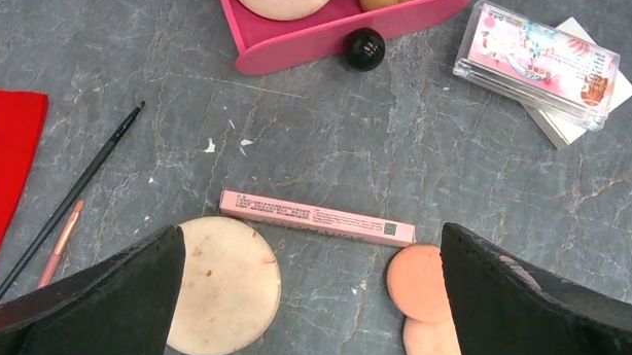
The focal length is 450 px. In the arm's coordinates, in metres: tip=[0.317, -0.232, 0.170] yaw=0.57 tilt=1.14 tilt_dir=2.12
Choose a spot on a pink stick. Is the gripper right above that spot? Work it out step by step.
Pink stick: at (316, 218)
Where the gripper would land: (301, 267)
Gap right in the image: about 0.009 m
Gap up in the image: about 0.030 m
Image right, in the arm's axes = (cos(yaw), sin(yaw)) = (cos(0.57), sin(0.57)) = (0.842, 0.540)
Image up, in the arm's axes = (-sin(yaw), cos(yaw)) = (-0.540, 0.842)
Move = gap right * image right + gap up * image up = 0.009 * (0.842, 0.540) + 0.030 * (-0.540, 0.842) = (-0.009, 0.030) m
New position = tip + move = (0.317, -0.232) + (-0.009, 0.030) = (0.308, -0.202) m
Distance to move = sqrt((-0.009)^2 + 0.030^2) = 0.031 m
Lined up (within 0.02 m)? 0.031 >= 0.02, so no
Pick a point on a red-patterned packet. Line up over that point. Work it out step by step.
Red-patterned packet: at (538, 62)
Where the gripper would land: (301, 267)
Gap right in the image: about 0.172 m
Gap up in the image: about 0.145 m
Image right, in the arm's axes = (cos(yaw), sin(yaw)) = (cos(0.57), sin(0.57)) = (0.842, 0.540)
Image up, in the arm's axes = (-sin(yaw), cos(yaw)) = (-0.540, 0.842)
Move = gap right * image right + gap up * image up = 0.172 * (0.842, 0.540) + 0.145 * (-0.540, 0.842) = (0.067, 0.215) m
New position = tip + move = (0.317, -0.232) + (0.067, 0.215) = (0.384, -0.017) m
Distance to move = sqrt(0.067^2 + 0.215^2) = 0.225 m
Lined up before moving (within 0.02 m)? 0.225 >= 0.02, so no
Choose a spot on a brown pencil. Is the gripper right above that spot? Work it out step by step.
Brown pencil: at (61, 242)
Where the gripper would land: (301, 267)
Gap right in the image: about -0.156 m
Gap up in the image: about 0.016 m
Image right, in the arm's axes = (cos(yaw), sin(yaw)) = (cos(0.57), sin(0.57)) = (0.842, 0.540)
Image up, in the arm's axes = (-sin(yaw), cos(yaw)) = (-0.540, 0.842)
Move = gap right * image right + gap up * image up = -0.156 * (0.842, 0.540) + 0.016 * (-0.540, 0.842) = (-0.140, -0.071) m
New position = tip + move = (0.317, -0.232) + (-0.140, -0.071) = (0.177, -0.303) m
Distance to move = sqrt((-0.140)^2 + (-0.071)^2) = 0.157 m
Lined up (within 0.02 m)? 0.157 >= 0.02, so no
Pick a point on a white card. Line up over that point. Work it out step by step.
White card: at (565, 130)
Where the gripper would land: (301, 267)
Gap right in the image: about 0.196 m
Gap up in the image: about 0.099 m
Image right, in the arm's axes = (cos(yaw), sin(yaw)) = (cos(0.57), sin(0.57)) = (0.842, 0.540)
Image up, in the arm's axes = (-sin(yaw), cos(yaw)) = (-0.540, 0.842)
Move = gap right * image right + gap up * image up = 0.196 * (0.842, 0.540) + 0.099 * (-0.540, 0.842) = (0.112, 0.189) m
New position = tip + move = (0.317, -0.232) + (0.112, 0.189) = (0.429, -0.043) m
Distance to move = sqrt(0.112^2 + 0.189^2) = 0.220 m
Lined up before moving (within 0.02 m)? 0.220 >= 0.02, so no
